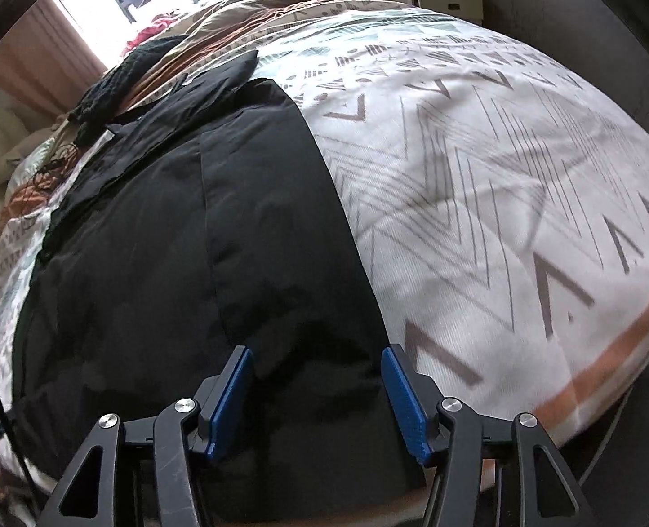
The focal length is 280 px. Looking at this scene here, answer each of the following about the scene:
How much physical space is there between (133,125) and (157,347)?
0.582 metres

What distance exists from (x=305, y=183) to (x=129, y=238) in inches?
6.40

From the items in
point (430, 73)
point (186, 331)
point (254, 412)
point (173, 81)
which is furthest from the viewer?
point (173, 81)

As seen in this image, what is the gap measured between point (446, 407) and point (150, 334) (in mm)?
157

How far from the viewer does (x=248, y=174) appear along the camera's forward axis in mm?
178

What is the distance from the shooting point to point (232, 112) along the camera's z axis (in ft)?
0.871

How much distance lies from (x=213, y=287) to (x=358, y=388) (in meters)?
0.088

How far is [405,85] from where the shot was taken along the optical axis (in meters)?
0.204

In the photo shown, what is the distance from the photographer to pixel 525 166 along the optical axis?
0.139 meters

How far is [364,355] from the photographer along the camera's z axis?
112mm

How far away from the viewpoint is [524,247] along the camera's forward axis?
0.117 m

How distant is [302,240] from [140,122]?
492mm

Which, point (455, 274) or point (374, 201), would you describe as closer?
point (455, 274)

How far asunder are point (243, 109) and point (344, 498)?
0.328m

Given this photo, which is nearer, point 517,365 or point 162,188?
point 517,365

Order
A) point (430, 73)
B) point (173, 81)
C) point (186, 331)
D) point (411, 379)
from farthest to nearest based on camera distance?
point (173, 81) > point (430, 73) > point (186, 331) > point (411, 379)

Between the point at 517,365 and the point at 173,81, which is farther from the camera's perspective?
the point at 173,81

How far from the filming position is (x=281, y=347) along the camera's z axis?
118mm

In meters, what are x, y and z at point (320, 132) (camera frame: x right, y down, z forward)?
(-0.002, -0.104, 0.202)

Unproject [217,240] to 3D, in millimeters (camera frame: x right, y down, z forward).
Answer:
(-62, -14, 152)

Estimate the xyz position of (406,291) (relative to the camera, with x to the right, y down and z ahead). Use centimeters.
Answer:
(3.8, 1.3, 12.4)

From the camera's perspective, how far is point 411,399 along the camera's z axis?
0.252ft

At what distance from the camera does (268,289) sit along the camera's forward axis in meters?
0.129
